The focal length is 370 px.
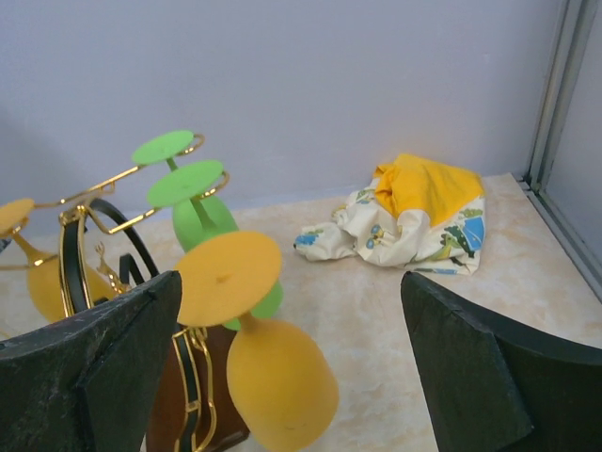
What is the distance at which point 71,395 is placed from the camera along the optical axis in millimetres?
76

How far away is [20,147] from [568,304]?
3.237 feet

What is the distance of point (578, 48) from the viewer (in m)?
0.528

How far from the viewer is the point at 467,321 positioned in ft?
0.310

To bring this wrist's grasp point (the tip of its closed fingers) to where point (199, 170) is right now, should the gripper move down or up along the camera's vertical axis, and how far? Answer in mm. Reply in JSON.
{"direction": "up", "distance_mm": 75}

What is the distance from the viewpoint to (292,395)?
0.249 meters

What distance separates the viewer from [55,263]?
0.464m

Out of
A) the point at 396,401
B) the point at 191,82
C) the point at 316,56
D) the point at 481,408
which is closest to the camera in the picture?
the point at 481,408

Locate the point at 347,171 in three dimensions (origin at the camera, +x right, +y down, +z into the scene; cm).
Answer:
(9.2, -11.3, 73.0)

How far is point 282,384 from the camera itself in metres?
0.246

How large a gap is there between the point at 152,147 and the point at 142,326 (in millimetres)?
369

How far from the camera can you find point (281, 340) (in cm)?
25.2

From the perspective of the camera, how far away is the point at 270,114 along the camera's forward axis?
66.6cm

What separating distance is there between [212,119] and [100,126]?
22.4 centimetres

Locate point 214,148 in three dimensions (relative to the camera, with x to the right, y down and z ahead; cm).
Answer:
(-16.7, -15.7, 71.7)

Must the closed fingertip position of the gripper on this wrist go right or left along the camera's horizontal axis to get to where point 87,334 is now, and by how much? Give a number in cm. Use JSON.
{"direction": "left", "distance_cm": 4.5}

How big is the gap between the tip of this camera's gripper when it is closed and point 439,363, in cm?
6.3

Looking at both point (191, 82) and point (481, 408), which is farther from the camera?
point (191, 82)

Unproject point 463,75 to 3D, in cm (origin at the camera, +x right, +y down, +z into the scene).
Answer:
(26.7, -25.1, 60.0)

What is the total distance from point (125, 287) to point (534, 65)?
0.668 meters

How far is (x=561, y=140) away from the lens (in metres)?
0.604

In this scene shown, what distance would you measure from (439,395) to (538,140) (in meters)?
0.678

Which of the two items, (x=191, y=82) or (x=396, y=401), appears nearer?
(x=396, y=401)

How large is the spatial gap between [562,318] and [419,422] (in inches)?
8.77

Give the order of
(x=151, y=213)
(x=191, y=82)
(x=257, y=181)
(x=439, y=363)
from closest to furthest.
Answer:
(x=439, y=363) < (x=151, y=213) < (x=191, y=82) < (x=257, y=181)

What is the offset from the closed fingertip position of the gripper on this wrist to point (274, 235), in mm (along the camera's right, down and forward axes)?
(-45, -8, 530)
